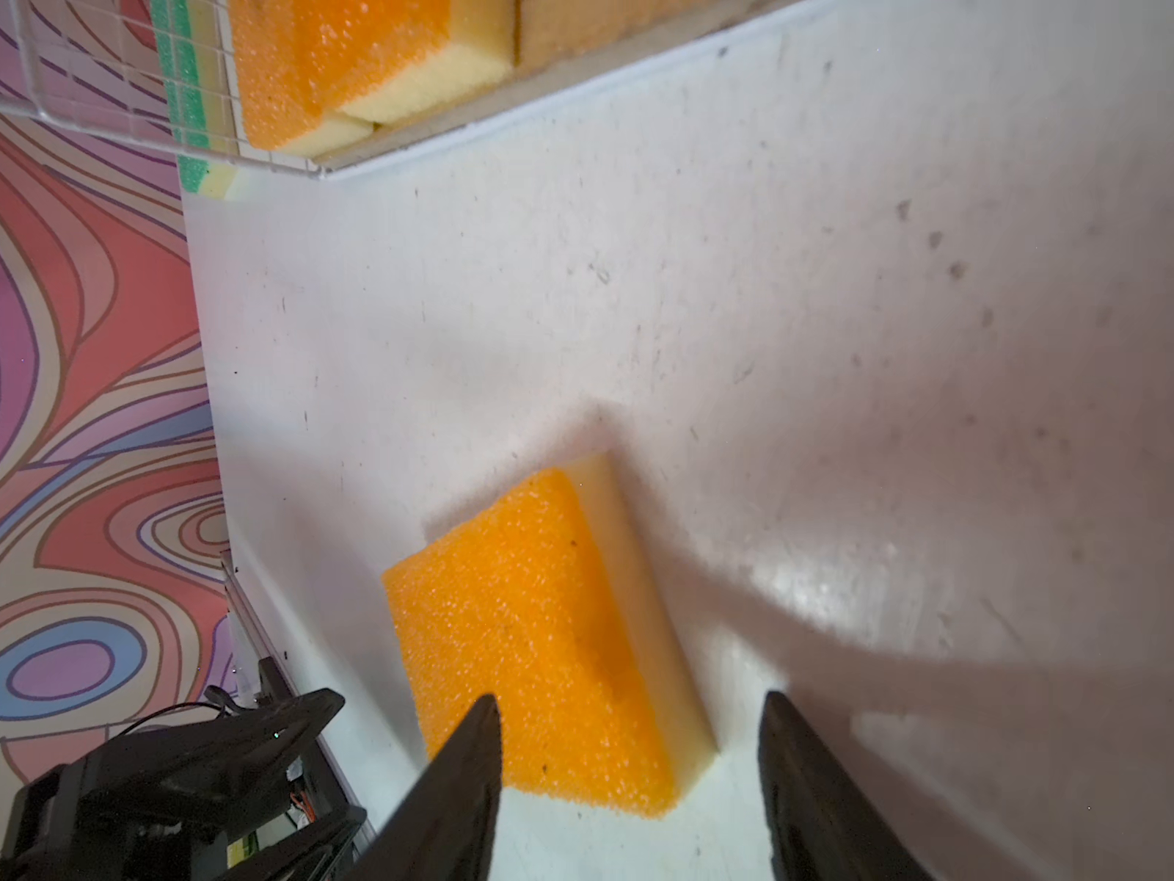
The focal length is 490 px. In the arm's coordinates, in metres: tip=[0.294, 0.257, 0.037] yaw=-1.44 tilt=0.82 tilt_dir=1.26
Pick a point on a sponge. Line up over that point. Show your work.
Sponge: at (529, 616)
Going straight down, the gripper lands at: (653, 691)
Error right in the picture ≈ -0.032 m
Error up in the picture ≈ 0.007 m
Picture right, in the arm's axes = (cos(yaw), sin(yaw)) = (cos(-1.44), sin(-1.44)) = (0.130, -0.991)
Picture up, in the arm's axes = (-sin(yaw), cos(yaw)) = (0.991, 0.130)
Move = error right · picture right + error up · picture up = -0.032 · (0.130, -0.991) + 0.007 · (0.991, 0.130) = (0.003, 0.033) m
Goal = tip + move = (0.294, 0.257) + (0.003, 0.033) = (0.297, 0.290) m
Length of the move = √(0.003² + 0.033²) = 0.033 m
Lined up before the move (within 0.02 m)? 0.033 ≥ 0.02, so no
